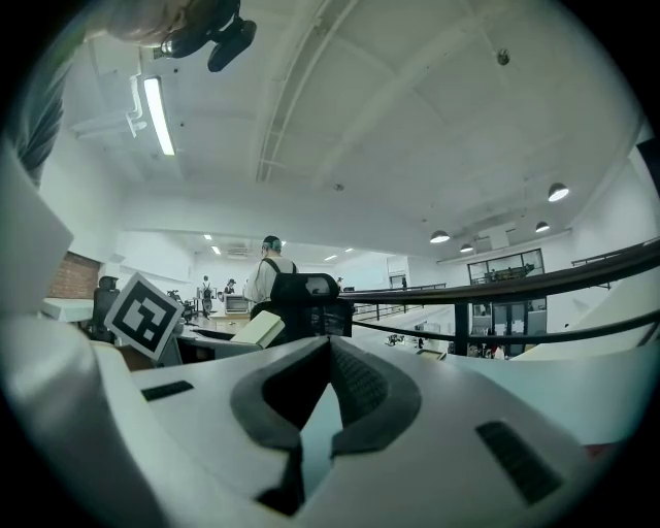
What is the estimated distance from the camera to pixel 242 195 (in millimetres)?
2666

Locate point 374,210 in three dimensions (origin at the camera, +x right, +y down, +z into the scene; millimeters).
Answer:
(1202, -1372, 4025)

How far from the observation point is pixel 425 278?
5.034 metres

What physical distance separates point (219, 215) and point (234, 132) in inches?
56.86

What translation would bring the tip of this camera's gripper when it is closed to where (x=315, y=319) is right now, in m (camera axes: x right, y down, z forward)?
(-0.071, 0.238, 0.647)

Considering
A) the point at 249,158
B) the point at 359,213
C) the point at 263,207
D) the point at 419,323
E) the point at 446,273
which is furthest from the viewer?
the point at 446,273

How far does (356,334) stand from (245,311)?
7.542 ft

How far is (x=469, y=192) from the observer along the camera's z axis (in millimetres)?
3055

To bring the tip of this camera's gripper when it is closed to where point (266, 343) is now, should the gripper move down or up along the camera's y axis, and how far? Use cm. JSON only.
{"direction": "down", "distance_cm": 6.8}

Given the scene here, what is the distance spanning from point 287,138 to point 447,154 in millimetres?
2991

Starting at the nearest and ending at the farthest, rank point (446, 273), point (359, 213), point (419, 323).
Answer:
1. point (359, 213)
2. point (419, 323)
3. point (446, 273)

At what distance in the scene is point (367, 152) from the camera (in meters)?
2.463

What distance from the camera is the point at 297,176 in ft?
9.758

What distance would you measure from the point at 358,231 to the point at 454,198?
2.831 meters

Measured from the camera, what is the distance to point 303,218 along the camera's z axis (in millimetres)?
3202

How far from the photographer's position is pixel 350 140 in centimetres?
221.6

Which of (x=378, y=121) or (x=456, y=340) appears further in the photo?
(x=378, y=121)

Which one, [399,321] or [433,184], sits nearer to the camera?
[433,184]

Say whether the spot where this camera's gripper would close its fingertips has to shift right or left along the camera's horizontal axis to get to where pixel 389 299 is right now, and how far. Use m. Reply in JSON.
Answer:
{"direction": "right", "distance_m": 0.355}

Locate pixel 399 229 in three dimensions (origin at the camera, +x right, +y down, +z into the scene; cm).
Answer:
(207.7, -96.2, 440.7)

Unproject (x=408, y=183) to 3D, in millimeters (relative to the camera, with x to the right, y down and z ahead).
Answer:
(1803, -1806, 3143)

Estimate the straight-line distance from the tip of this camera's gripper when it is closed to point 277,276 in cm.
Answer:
65.8

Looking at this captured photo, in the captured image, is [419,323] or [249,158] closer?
[249,158]

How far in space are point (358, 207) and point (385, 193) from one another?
75.4cm

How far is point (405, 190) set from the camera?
11.021 feet

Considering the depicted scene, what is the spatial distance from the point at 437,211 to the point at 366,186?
248.6 cm

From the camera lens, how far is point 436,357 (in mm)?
454
